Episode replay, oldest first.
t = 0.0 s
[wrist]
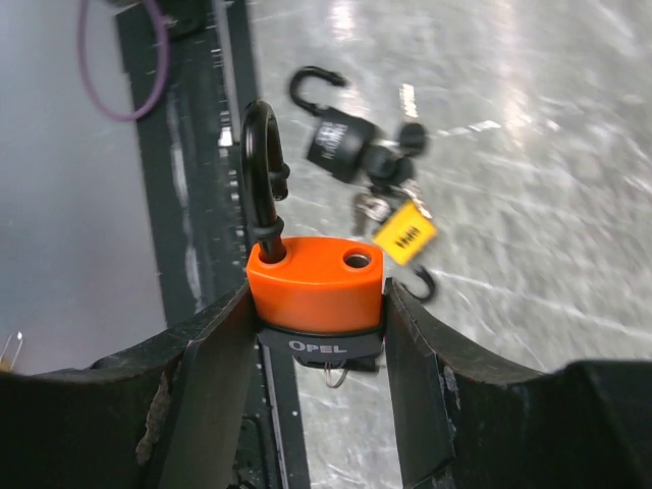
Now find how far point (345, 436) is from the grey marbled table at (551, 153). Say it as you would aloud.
Thirty-two centimetres.
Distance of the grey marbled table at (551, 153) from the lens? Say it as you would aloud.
Thirty-two centimetres.
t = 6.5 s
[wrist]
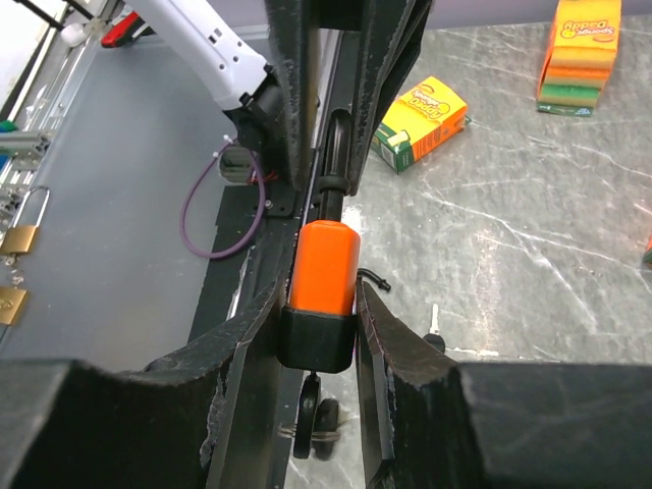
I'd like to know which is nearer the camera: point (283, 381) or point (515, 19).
Point (283, 381).
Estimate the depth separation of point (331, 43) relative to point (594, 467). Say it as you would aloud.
Sixty-four centimetres.
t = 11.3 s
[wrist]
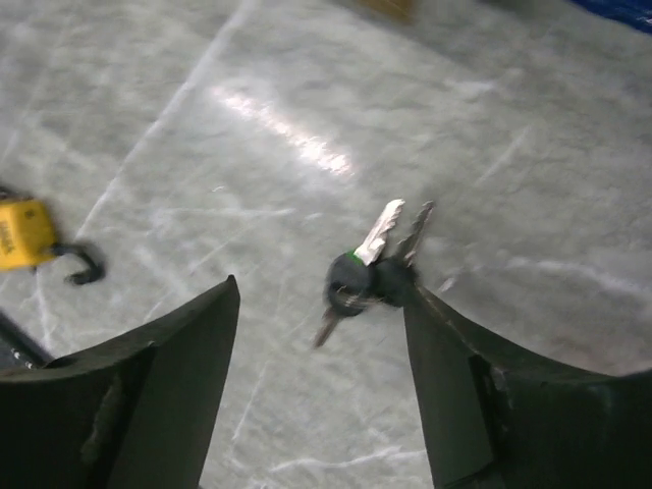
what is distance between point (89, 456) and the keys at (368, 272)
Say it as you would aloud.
Thirteen centimetres.
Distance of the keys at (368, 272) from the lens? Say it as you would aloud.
Nineteen centimetres.
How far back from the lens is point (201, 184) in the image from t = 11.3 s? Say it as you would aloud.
Twenty-two centimetres.
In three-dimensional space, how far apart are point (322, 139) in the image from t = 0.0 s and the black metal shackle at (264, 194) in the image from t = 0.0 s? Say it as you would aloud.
Twenty-six centimetres.
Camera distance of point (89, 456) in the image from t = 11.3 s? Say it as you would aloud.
Six centimetres.
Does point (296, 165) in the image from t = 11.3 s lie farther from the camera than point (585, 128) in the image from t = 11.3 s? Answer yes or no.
Yes.
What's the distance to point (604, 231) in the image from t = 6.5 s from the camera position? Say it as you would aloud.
Forty-six centimetres.
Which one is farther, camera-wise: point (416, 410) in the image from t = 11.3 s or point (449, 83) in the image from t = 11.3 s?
Point (416, 410) in the image from t = 11.3 s.
